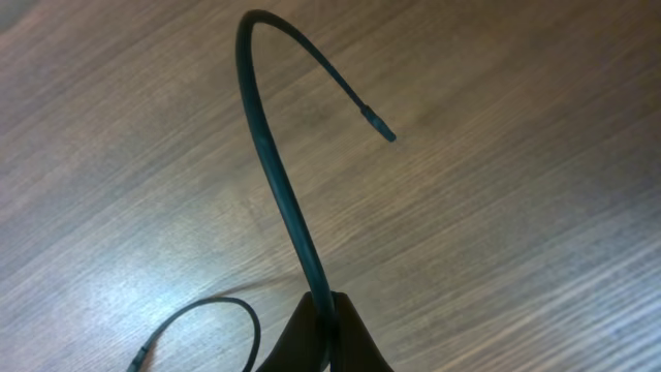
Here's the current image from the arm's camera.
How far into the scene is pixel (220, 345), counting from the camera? I'd estimate 11.3 inches.
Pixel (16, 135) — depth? It's roughly 13.5 inches from the lens.
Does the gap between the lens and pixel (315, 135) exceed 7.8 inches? yep
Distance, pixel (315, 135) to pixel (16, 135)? It's about 12.4 inches.
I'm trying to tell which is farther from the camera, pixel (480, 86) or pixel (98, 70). That's pixel (98, 70).
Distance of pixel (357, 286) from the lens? The depth is 10.7 inches.
